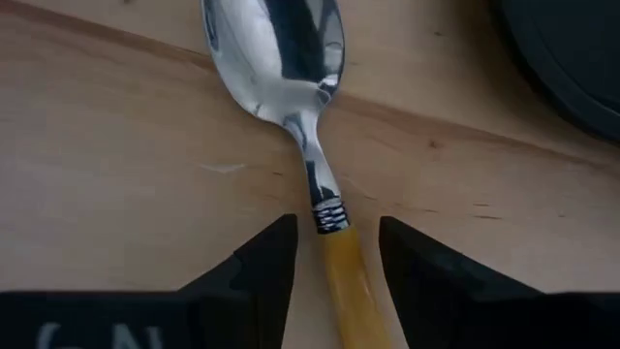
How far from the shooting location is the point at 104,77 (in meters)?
0.096

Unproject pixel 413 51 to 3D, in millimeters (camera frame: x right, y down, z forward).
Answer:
(36, -45, 111)

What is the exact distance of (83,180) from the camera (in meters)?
0.098

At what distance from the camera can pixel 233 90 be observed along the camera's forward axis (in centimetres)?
10.0

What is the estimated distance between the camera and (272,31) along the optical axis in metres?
0.097

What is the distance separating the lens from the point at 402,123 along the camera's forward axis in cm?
11.3

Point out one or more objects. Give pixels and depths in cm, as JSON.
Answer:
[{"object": "spoon", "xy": [312, 145], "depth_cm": 10.4}]

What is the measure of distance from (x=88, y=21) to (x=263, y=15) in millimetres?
53

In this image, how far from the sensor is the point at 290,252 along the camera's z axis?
9.2 centimetres

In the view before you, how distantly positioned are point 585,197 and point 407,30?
10.3 centimetres

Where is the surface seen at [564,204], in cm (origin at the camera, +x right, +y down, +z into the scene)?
(10.4, 1.1, 12.9)

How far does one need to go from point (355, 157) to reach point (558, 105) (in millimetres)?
76

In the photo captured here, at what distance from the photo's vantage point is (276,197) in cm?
10.9

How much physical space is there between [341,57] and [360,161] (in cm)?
3.6

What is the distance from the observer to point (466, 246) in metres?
0.122
